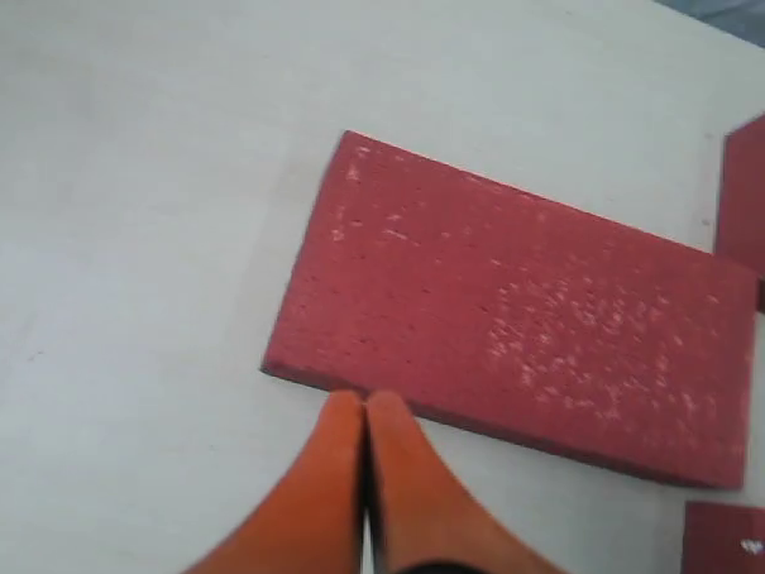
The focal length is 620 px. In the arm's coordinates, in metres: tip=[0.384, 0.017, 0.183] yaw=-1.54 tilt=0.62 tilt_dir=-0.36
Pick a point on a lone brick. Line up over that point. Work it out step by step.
Lone brick: pixel (524, 329)
Going straight down, the gripper lands at: (253, 421)
Gap right in the picture: about 0.123 m
Gap up in the picture: about 0.043 m
Picture right, in the arm's axes = (cos(yaw), sin(yaw)) = (cos(-1.54), sin(-1.54)) = (0.031, -1.000)
Picture up, in the arm's axes = (-sin(yaw), cos(yaw)) = (1.000, 0.031)
Move = gap right * picture right + gap up * picture up = 0.123 * (0.031, -1.000) + 0.043 * (1.000, 0.031) = (0.047, -0.122) m
Goal = tip + move = (0.384, 0.017) + (0.047, -0.122) = (0.431, -0.105) m
Distance to move = sqrt(0.047^2 + (-0.122)^2) = 0.131 m
Lined up already (within 0.02 m)? 0.131 >= 0.02, so no
